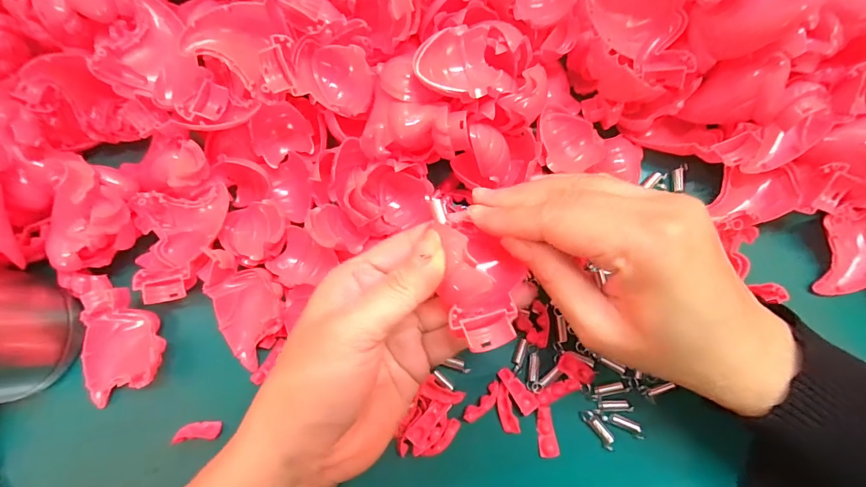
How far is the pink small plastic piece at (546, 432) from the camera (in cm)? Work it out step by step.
Edges: (541, 405), (550, 458)
Actual size ~ 3.3 cm
Apparent size = sqrt((550 - 541)**2 + (458 - 405)**2) = 54 px
Focal length ~ 400 px
Distance from the camera = focal length * actual size / apparent size = 400 * 3.3 / 54 = 24.4 cm
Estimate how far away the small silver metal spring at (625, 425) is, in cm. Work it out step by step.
Edges: (602, 415), (644, 436)
Actual size ~ 2.8 cm
Apparent size = sqrt((644 - 602)**2 + (436 - 415)**2) = 47 px
Distance from the camera = focal length * actual size / apparent size = 400 * 2.8 / 47 = 23.8 cm
